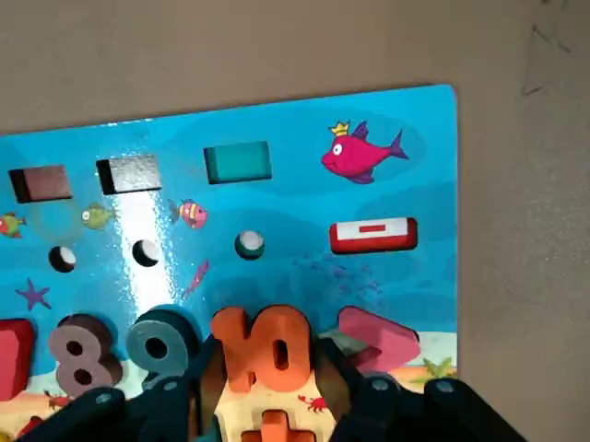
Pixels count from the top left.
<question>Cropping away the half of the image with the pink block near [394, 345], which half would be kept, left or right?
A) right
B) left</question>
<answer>B)</answer>
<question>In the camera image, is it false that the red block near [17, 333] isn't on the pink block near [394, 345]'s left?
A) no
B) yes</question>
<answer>B)</answer>
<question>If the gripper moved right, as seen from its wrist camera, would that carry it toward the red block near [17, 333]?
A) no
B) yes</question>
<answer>A)</answer>
